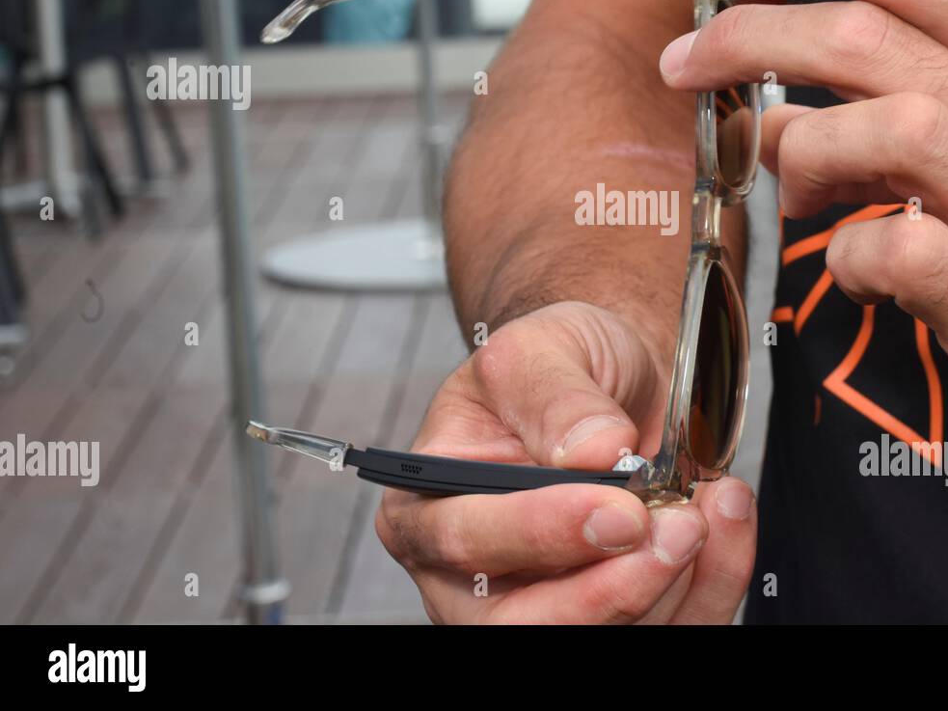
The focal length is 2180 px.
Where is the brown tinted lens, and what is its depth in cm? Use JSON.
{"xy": [716, 376], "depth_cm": 55.6}
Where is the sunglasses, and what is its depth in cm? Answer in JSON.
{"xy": [706, 268], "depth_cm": 55.6}
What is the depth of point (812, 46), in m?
0.491
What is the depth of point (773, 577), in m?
0.701
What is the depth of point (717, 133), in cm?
55.5
